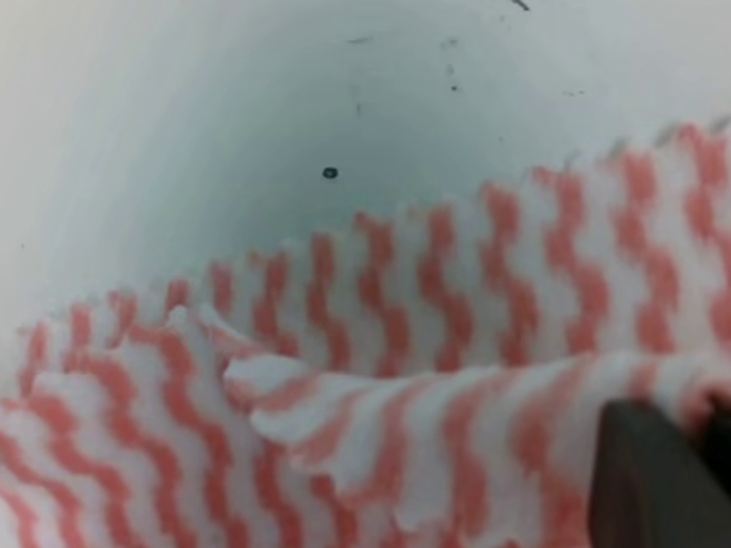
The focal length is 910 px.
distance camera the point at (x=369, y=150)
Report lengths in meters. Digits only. 0.22
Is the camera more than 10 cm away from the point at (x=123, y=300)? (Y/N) Y
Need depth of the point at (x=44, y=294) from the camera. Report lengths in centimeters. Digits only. 25
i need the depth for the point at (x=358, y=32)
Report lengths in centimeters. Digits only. 23
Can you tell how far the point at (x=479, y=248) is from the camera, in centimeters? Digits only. 21
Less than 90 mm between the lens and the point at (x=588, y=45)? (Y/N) N
